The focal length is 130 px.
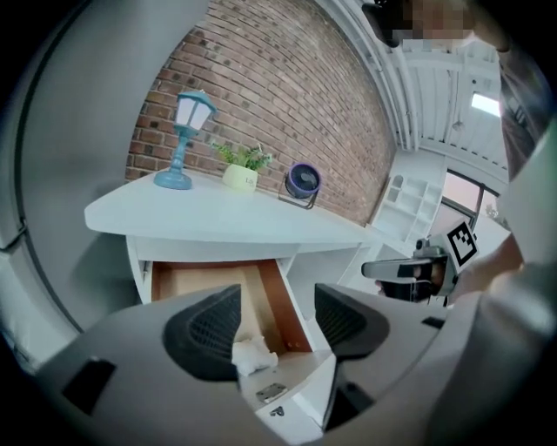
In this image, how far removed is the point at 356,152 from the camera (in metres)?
1.188

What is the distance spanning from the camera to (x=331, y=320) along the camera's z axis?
6.7 cm

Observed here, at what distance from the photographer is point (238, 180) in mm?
410

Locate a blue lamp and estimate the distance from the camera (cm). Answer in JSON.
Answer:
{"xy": [177, 162], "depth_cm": 19.0}

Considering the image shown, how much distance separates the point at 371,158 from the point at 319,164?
109.1 centimetres

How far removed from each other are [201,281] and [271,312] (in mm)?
210

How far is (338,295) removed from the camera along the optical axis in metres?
0.067

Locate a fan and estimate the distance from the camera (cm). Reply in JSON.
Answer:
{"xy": [302, 183], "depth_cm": 53.4}

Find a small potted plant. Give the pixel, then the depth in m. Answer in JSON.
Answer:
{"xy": [242, 171], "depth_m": 0.405}

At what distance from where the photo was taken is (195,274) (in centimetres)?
28.3

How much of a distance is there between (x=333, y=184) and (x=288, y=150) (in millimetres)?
634

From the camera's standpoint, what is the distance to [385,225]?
7.000 ft

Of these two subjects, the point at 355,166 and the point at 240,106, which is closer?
the point at 240,106

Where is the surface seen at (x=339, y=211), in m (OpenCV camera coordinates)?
(0.736, -0.143, 1.486)

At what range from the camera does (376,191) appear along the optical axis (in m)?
2.021

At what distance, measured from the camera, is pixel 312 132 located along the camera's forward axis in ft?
2.643

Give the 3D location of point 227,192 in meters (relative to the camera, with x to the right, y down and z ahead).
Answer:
(-0.130, -0.077, 0.317)

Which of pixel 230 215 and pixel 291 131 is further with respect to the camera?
pixel 291 131

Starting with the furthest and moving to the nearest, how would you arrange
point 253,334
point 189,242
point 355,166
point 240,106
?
point 355,166, point 240,106, point 253,334, point 189,242

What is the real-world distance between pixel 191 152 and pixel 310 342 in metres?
0.802
